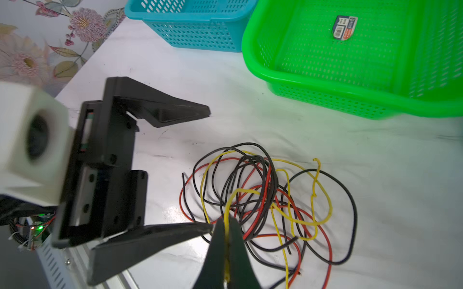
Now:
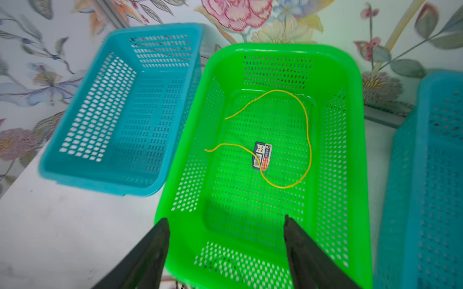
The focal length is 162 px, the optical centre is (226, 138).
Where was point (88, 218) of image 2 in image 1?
[155, 83]
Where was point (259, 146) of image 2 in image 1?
[341, 19]
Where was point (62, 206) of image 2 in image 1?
[132, 75]
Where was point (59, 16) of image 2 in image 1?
out of view
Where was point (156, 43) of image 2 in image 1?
out of view
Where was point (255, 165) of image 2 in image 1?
[336, 35]
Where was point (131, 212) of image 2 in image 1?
[196, 79]
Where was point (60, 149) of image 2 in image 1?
[141, 3]
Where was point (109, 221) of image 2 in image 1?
[175, 86]
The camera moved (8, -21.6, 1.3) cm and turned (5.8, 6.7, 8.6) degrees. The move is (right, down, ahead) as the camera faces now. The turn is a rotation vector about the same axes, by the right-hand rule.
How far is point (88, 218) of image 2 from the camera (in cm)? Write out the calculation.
Same point in image 1: (155, 83)
Lens distortion: small, but non-square pixels can throw off triangulation
Estimated depth ≈ 35.4 cm
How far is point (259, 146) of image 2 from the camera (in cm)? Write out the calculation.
Same point in image 1: (341, 19)
Lens distortion: small, but non-square pixels can throw off triangulation
Estimated depth ≈ 33.0 cm
